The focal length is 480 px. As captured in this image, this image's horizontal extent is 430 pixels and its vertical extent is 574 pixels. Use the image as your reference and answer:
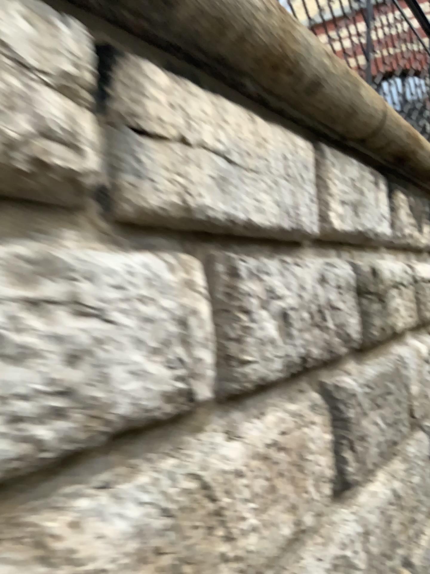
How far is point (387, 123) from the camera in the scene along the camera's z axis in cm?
201

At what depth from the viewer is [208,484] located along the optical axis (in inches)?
40.3

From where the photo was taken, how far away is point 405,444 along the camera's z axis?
2055mm

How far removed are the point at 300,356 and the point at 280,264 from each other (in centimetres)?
29

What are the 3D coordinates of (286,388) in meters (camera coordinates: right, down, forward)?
(0.22, 0.33, 1.47)

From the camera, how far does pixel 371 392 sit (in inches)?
77.3

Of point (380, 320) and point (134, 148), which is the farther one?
point (380, 320)

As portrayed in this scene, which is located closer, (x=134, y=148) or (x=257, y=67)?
(x=134, y=148)

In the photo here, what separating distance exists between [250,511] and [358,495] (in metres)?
0.76

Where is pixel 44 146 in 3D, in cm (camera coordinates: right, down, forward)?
(-27, -22, 78)

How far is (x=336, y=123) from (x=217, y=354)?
1094 millimetres

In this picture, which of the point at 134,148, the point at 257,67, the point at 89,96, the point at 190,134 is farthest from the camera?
the point at 257,67

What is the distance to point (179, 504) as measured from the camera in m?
0.93

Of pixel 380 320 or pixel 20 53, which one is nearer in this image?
pixel 20 53

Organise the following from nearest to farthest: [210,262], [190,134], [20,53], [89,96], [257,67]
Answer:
1. [20,53]
2. [89,96]
3. [190,134]
4. [210,262]
5. [257,67]

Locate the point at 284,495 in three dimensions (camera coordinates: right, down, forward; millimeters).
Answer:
(182, 555, 1246)

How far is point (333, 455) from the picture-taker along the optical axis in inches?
61.4

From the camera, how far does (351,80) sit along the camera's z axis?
1.61 m

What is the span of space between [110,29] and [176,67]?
0.70 ft

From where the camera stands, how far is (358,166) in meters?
2.06

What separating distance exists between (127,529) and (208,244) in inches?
27.1

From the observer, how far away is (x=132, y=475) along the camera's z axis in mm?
907

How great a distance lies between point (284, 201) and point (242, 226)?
23 centimetres
